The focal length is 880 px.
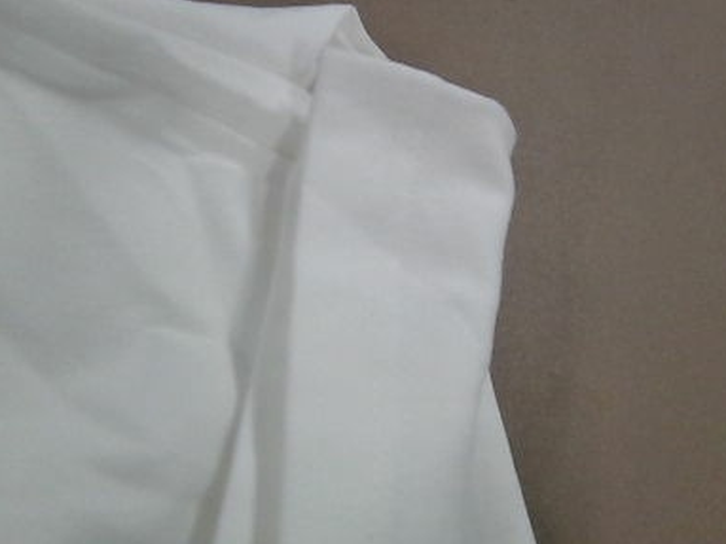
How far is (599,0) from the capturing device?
254mm

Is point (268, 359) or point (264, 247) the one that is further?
point (264, 247)

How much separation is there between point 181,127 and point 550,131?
96 mm

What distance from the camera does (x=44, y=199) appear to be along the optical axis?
180 mm

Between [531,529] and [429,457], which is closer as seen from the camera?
[429,457]

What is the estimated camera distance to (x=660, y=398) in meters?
0.206

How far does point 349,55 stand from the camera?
0.185 m

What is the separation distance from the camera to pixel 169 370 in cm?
17.3

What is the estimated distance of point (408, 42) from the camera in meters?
0.229

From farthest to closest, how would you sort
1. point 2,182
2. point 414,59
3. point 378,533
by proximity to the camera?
point 414,59 → point 2,182 → point 378,533

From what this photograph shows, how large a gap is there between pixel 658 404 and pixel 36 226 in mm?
143

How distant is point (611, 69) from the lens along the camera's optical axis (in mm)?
244

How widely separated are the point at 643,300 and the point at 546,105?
59mm

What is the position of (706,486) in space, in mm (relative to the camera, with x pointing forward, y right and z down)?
(199, 80, 50)

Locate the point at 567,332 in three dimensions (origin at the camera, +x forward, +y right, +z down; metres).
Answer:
(0.207, 0.049, 0.015)

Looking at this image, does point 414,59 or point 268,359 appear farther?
point 414,59

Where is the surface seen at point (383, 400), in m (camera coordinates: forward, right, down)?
(0.162, 0.004, 0.024)

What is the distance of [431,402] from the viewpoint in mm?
164

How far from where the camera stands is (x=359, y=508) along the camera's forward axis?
0.150 m

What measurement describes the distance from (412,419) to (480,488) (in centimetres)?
3.1

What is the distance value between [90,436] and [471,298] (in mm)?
76

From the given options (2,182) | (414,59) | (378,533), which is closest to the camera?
(378,533)

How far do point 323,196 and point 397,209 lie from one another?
15 mm
